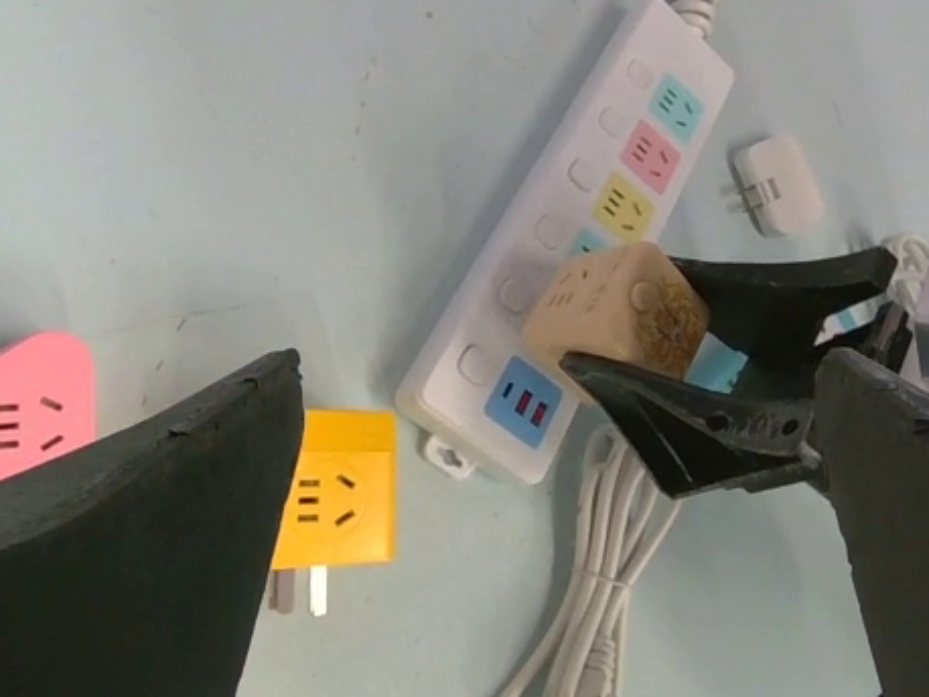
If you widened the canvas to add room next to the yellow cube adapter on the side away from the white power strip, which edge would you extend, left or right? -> left
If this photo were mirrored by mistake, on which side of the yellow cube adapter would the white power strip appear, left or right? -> left
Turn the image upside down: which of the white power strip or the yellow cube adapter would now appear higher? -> the yellow cube adapter
